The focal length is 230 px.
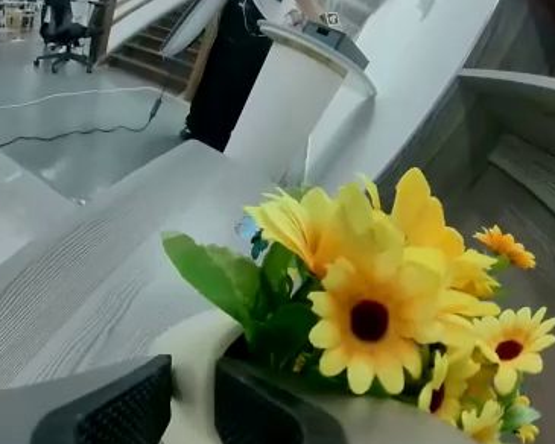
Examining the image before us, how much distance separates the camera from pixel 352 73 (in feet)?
2.443

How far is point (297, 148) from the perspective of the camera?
0.953 m

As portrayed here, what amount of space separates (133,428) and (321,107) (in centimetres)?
93.4

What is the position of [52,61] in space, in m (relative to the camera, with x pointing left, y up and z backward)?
(1.842, 1.607, -1.236)

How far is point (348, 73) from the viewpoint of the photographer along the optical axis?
2.465 ft

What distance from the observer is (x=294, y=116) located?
0.848 metres

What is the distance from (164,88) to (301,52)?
186.7 cm

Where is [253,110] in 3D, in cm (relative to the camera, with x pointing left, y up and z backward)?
(7.2, 41.8, -84.0)

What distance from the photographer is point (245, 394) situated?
0.230 feet

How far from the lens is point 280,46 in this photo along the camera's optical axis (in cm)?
69.5

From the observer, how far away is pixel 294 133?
896 millimetres

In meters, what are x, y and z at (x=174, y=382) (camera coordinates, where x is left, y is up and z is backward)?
(0.042, -0.073, -0.081)

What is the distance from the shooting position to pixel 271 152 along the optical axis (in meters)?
0.956

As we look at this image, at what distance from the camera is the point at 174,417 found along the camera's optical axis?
0.078 metres
